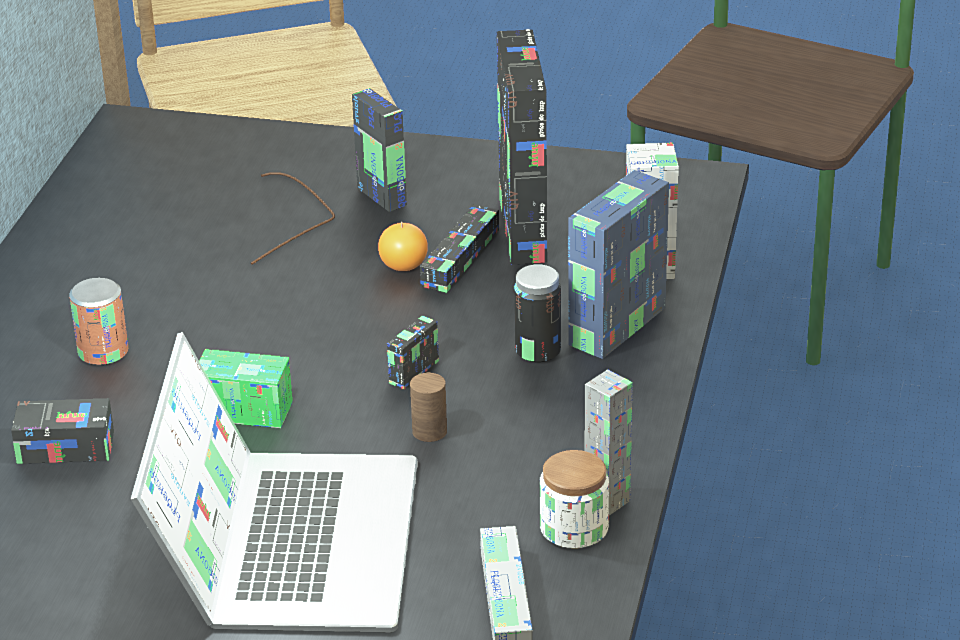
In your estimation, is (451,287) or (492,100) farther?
(492,100)

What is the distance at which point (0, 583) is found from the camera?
9.631 ft

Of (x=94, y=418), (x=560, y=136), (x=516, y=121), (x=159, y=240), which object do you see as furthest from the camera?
(x=560, y=136)

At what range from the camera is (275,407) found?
3177mm

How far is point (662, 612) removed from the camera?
12.459 feet

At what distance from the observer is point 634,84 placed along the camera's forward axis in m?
5.311

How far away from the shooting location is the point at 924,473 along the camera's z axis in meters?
4.089

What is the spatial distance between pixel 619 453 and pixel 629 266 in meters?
0.399

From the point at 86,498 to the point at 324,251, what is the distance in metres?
0.672

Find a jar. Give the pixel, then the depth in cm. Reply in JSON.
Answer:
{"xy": [574, 499], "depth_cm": 291.9}

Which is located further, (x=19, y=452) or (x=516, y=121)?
(x=516, y=121)

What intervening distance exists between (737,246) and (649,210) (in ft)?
4.831

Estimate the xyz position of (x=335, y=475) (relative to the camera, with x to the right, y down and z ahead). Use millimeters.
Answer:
(-195, 210, 3085)

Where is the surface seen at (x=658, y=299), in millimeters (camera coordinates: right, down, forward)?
(266, -31, 3396)

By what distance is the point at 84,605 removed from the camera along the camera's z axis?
9.504 ft

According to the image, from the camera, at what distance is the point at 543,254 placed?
3.526 m

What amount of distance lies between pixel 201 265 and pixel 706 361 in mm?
1219

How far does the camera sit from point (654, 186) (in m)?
3.290
